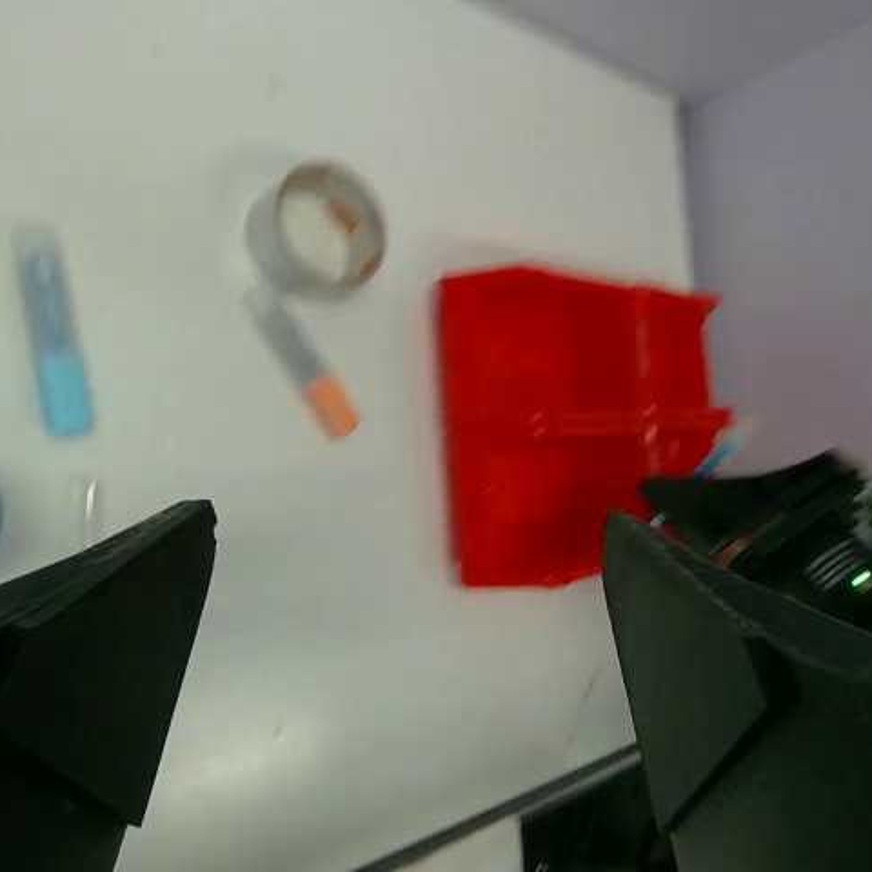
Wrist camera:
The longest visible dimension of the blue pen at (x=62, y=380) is 12.1 cm.
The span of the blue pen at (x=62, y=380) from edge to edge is 2.4 cm.
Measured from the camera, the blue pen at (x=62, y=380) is 38.4 cm away.
